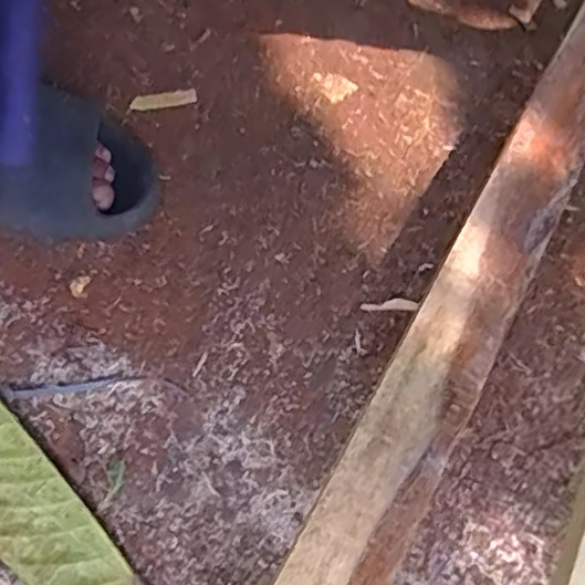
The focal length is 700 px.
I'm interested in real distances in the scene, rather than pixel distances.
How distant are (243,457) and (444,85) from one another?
1.250ft

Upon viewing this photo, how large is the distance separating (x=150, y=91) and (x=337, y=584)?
1.475 feet

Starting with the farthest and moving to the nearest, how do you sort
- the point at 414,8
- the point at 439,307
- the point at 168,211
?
the point at 414,8, the point at 168,211, the point at 439,307

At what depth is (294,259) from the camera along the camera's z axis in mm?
584

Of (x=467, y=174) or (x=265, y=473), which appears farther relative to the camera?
(x=467, y=174)

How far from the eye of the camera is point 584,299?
1.942 feet

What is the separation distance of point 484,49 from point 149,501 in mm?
506

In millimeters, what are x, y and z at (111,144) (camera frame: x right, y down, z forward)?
(-152, -124, 588)

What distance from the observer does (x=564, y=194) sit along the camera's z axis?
1.719 feet

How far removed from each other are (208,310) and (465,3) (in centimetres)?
40.4

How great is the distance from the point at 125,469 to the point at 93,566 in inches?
2.74

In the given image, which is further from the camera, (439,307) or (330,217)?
(330,217)

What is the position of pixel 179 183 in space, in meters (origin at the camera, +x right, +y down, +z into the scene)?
(-0.097, -0.094, 0.606)

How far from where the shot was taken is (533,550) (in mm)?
511

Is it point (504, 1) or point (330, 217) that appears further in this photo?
point (504, 1)

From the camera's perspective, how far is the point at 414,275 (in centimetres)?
58.2

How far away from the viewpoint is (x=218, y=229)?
0.587 metres

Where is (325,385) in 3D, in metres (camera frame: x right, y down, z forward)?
(0.025, 0.072, 0.543)

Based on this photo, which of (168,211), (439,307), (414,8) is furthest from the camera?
(414,8)

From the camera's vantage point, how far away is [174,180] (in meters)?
0.607

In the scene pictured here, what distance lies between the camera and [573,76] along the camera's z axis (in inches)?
22.31

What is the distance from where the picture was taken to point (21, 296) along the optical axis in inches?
21.83

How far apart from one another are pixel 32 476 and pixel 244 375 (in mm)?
169
